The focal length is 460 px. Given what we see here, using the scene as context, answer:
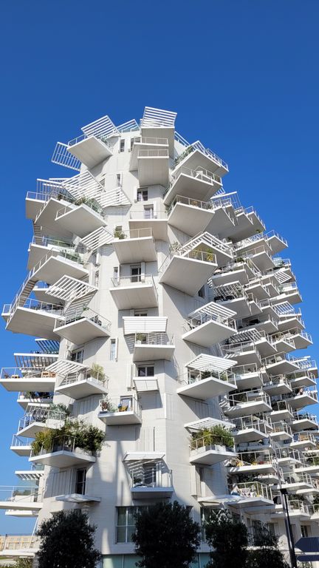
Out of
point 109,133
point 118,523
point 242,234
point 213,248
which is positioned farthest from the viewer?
point 242,234

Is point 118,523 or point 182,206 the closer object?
point 118,523

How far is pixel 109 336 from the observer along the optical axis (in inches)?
1150

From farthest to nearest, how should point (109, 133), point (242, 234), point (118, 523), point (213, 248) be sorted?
point (242, 234) > point (109, 133) > point (213, 248) > point (118, 523)

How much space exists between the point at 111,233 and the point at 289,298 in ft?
107

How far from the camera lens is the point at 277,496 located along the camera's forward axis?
37250 mm

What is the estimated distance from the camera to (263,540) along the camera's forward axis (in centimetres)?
2356

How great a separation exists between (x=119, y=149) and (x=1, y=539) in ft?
109

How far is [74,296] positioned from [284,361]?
980 inches

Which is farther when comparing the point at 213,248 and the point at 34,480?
the point at 213,248

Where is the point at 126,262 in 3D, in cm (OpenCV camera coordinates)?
(-227, -146, 3181)

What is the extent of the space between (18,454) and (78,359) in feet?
33.1

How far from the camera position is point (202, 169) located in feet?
119

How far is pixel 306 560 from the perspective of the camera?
2056cm

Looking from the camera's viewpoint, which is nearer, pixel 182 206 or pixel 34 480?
pixel 34 480

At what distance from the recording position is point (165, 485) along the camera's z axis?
2384cm

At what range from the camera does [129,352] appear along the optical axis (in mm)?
28516

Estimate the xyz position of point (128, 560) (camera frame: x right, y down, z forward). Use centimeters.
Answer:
(-154, 1384, 2306)

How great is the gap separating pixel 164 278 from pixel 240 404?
46.4 ft

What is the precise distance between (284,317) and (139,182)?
2816 cm

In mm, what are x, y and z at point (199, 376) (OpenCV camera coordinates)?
(2486, 5831, 28922)

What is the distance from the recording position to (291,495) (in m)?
42.1

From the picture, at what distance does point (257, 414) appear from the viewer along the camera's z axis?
3947 cm
